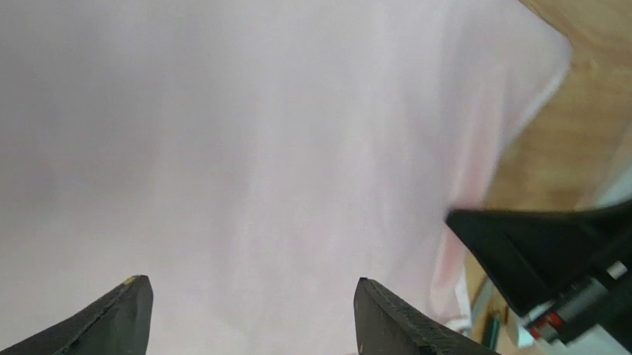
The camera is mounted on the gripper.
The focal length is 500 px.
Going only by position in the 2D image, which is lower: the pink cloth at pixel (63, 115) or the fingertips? The fingertips.
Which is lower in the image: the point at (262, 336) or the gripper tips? The point at (262, 336).
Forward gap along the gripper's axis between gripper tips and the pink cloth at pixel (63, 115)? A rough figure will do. 5 cm.
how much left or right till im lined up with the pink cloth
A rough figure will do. 6 cm to the left.
